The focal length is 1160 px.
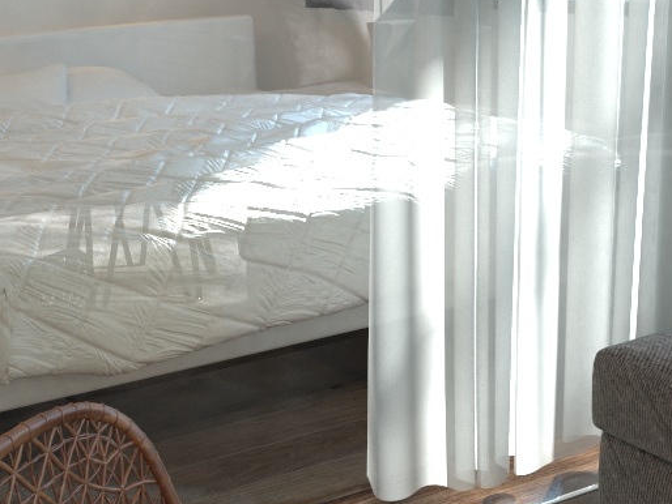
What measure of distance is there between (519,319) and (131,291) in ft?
2.52

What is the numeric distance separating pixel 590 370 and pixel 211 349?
82 centimetres

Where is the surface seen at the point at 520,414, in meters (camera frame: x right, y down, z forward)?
(0.34, 0.30, 2.18)

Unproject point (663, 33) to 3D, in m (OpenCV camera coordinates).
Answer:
(0.59, -0.40, 2.16)

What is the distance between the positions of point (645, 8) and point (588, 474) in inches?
35.3

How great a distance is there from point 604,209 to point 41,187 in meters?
1.08

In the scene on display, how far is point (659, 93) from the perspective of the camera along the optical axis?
7.17 ft

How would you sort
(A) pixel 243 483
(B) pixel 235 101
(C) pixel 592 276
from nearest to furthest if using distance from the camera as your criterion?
1. (B) pixel 235 101
2. (A) pixel 243 483
3. (C) pixel 592 276

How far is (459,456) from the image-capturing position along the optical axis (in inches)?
83.7

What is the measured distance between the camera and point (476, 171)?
200 centimetres

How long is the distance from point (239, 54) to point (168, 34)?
0.12 meters

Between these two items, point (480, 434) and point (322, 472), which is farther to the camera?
point (480, 434)

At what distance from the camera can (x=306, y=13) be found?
1.76 meters

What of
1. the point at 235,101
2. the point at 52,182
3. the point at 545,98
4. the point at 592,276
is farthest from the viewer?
the point at 592,276

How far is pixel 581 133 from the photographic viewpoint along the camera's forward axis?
2107mm

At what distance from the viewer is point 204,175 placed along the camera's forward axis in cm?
173

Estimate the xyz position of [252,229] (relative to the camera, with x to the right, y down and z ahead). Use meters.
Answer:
(-0.13, -0.04, 1.80)

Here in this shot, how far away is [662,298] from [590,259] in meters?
0.22

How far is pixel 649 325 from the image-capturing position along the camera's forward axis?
2.31 metres

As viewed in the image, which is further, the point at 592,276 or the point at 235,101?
the point at 592,276

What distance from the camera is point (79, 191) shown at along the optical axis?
5.35 ft

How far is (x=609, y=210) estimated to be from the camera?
2.19 meters
